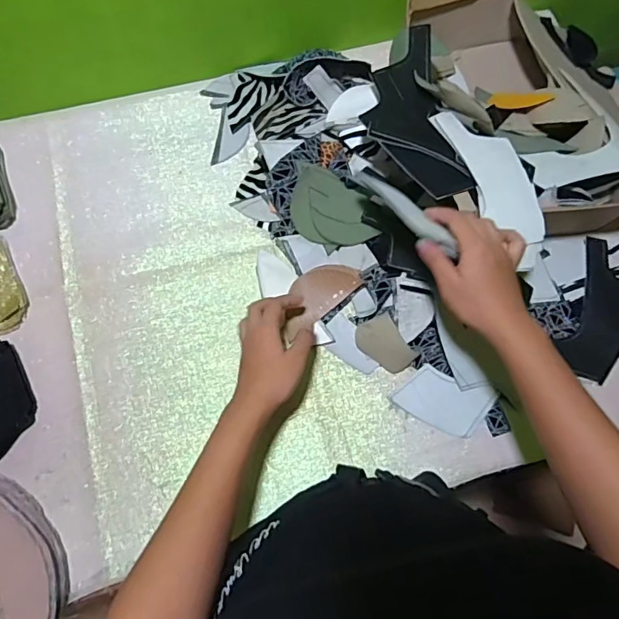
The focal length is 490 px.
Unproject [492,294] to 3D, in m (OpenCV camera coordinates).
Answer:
(0.157, -0.016, 0.426)

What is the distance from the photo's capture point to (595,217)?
0.59 m

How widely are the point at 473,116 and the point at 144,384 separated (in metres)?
0.48

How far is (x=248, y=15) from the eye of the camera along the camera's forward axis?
640 millimetres

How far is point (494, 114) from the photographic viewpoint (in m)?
0.59

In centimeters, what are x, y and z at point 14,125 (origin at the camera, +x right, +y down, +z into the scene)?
(-41.0, -25.9, 65.6)

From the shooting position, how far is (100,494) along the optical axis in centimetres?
55.1

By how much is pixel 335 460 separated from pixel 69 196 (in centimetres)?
47.5

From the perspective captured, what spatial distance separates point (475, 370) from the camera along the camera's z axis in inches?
22.59

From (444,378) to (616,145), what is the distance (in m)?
0.34

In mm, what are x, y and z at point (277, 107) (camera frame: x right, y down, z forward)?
(-45, -283, 655)

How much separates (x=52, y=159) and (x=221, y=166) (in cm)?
23.0

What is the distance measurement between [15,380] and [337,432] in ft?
1.21

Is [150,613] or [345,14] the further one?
[345,14]

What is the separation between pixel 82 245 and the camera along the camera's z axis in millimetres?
621

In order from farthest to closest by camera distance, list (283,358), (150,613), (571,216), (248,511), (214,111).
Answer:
(214,111), (571,216), (248,511), (283,358), (150,613)

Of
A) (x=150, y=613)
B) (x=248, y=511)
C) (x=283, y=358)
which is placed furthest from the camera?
(x=248, y=511)

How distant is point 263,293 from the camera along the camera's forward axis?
23.78 inches

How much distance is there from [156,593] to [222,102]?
0.58m

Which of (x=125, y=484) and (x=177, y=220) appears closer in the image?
(x=125, y=484)

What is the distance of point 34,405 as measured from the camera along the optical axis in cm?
57.3

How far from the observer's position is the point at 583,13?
2.410 feet

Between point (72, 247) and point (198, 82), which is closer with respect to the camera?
point (72, 247)
